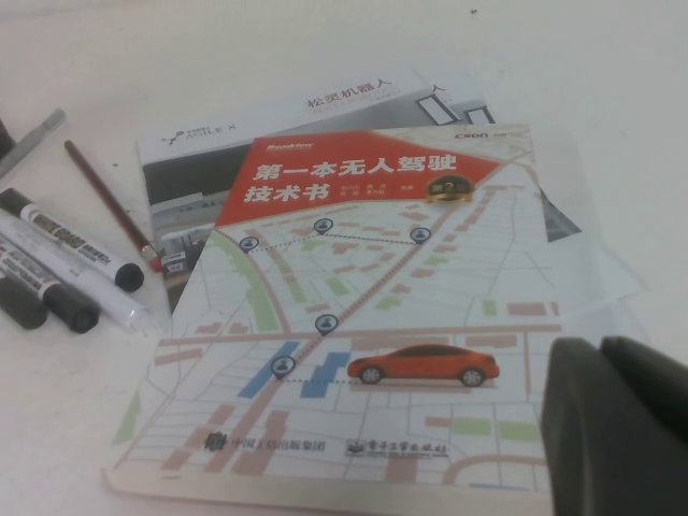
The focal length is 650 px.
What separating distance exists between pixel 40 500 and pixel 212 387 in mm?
81

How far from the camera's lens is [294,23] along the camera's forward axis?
617 millimetres

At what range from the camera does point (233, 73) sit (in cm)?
55.2

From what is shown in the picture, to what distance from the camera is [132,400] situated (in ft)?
0.979

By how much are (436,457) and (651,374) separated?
15.1 centimetres

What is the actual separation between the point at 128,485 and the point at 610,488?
23.5 cm

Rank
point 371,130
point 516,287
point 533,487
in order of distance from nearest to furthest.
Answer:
point 533,487 < point 516,287 < point 371,130

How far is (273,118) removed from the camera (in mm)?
480

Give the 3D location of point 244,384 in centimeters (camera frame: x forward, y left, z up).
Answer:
(27.6, 3.8, -5.1)

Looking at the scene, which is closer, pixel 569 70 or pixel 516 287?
pixel 516 287

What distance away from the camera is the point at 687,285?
30.0cm

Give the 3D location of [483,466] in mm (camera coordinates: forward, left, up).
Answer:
(231, -52, -71)

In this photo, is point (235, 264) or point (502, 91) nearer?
point (235, 264)

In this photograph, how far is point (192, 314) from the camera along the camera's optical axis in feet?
1.029

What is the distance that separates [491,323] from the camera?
28.1 centimetres

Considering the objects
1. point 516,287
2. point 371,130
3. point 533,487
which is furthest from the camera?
point 371,130

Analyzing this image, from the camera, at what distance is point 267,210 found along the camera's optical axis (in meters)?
0.368

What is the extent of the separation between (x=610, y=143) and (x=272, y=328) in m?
0.239

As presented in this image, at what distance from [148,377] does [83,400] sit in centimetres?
3.7

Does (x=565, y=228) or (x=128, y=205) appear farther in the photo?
(x=128, y=205)

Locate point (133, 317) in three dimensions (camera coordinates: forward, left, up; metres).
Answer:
(0.336, 0.104, -0.027)

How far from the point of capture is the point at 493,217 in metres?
0.335

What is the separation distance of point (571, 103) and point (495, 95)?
5.2cm
